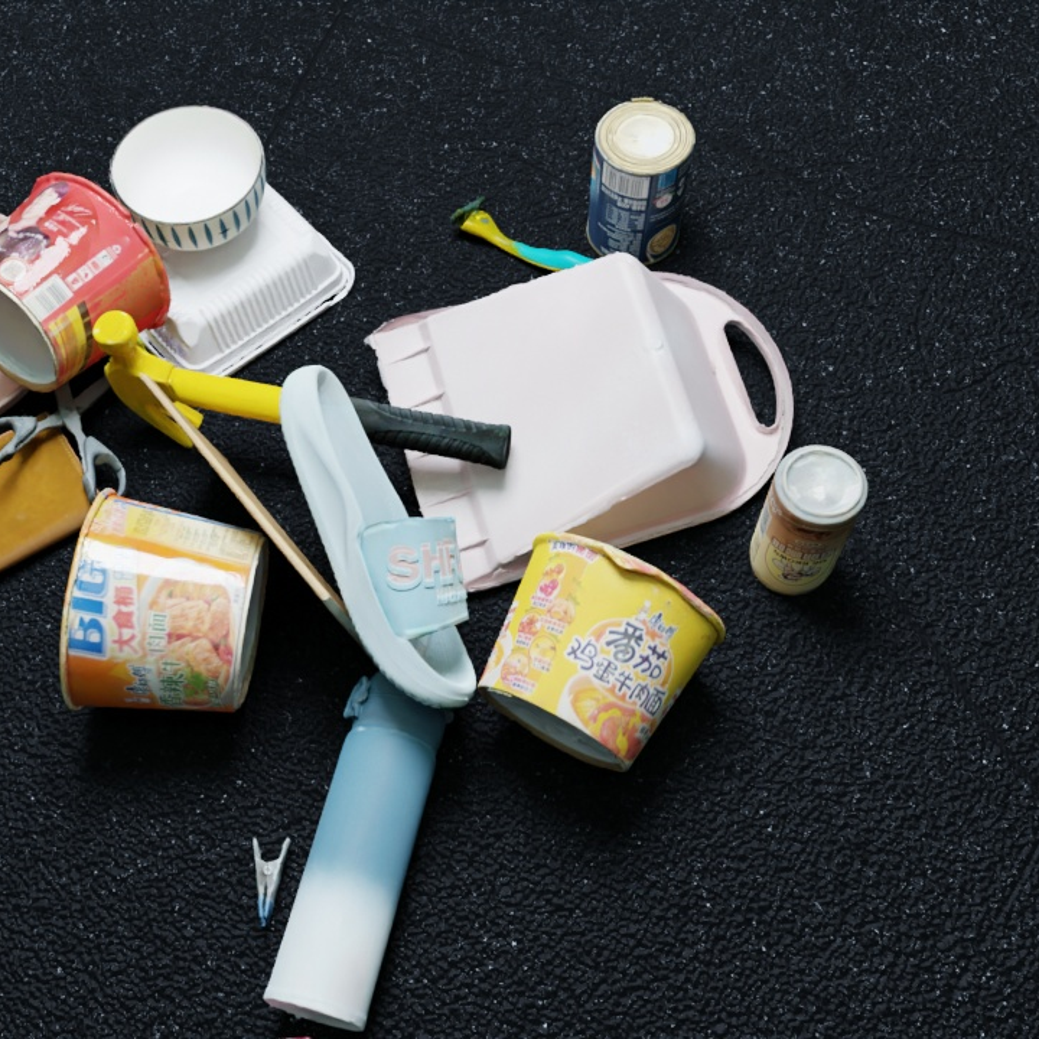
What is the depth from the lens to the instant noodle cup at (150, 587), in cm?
88.4
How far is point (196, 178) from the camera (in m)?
0.986
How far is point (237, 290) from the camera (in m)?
1.032
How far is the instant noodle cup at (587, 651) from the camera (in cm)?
85.3
